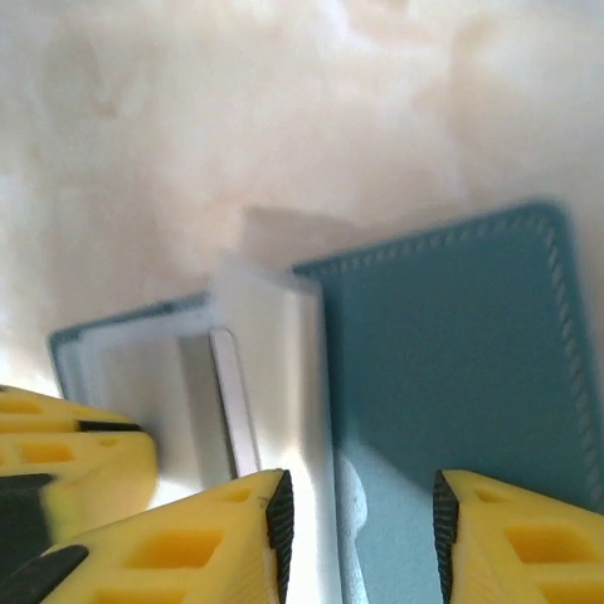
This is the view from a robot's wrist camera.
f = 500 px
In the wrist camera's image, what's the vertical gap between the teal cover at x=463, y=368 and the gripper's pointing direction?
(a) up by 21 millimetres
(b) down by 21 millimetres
a
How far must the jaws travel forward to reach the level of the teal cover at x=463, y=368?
11 millimetres
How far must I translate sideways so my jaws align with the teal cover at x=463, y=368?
right by 19 millimetres
